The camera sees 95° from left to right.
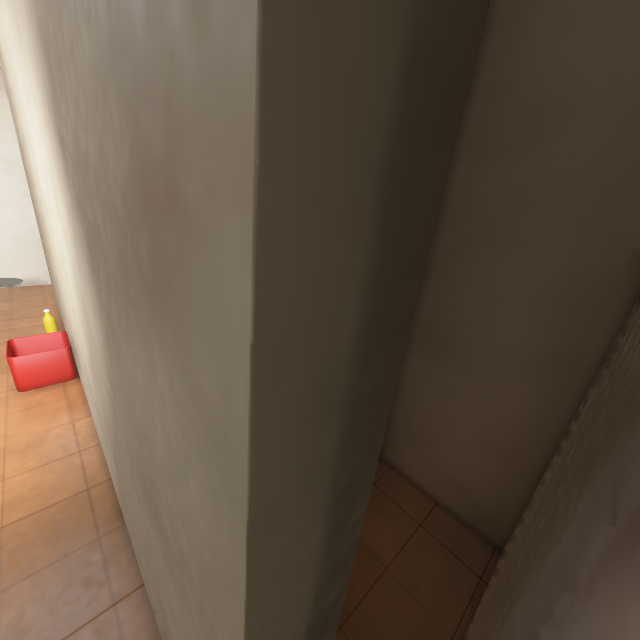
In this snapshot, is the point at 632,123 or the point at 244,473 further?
the point at 632,123

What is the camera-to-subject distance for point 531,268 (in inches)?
44.49

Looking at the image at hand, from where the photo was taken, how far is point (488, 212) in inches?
47.29

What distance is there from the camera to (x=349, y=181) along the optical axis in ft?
0.554

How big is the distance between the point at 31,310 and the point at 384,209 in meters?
4.515

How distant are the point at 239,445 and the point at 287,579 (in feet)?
0.659

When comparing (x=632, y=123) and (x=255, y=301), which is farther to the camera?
(x=632, y=123)

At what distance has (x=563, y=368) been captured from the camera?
111.4cm

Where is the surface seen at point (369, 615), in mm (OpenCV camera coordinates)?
(193, 1153, 1145)

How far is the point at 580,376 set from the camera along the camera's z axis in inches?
42.56

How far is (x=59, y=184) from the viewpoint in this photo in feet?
2.500

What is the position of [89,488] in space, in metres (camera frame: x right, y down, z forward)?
(-1.171, 0.856, 1.491)

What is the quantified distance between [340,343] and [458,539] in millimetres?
1767

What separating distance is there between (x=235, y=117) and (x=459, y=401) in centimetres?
156.9

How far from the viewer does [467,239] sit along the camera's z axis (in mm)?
1278

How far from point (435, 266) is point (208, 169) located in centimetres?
139.6

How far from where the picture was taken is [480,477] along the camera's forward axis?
142.9cm

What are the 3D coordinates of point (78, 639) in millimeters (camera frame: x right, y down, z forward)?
(-825, 1091, 1003)

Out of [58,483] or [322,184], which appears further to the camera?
[58,483]

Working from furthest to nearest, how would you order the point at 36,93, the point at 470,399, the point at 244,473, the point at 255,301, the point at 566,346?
1. the point at 470,399
2. the point at 566,346
3. the point at 36,93
4. the point at 244,473
5. the point at 255,301

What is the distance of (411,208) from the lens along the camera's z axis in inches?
8.68

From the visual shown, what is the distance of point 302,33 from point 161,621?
1.387 meters

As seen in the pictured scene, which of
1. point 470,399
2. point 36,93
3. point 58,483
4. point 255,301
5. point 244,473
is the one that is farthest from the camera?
point 58,483
